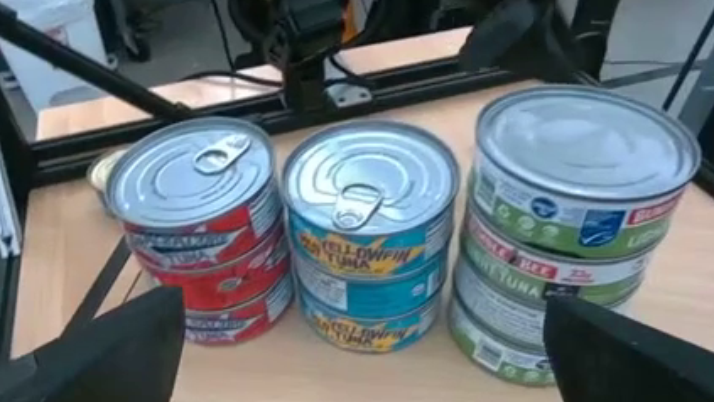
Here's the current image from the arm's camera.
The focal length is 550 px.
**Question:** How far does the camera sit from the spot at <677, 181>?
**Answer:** 20.6 cm

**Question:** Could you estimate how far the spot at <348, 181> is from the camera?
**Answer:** 26.6 cm

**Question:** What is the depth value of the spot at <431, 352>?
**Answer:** 29.8 cm

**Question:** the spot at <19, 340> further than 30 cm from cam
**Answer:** Yes

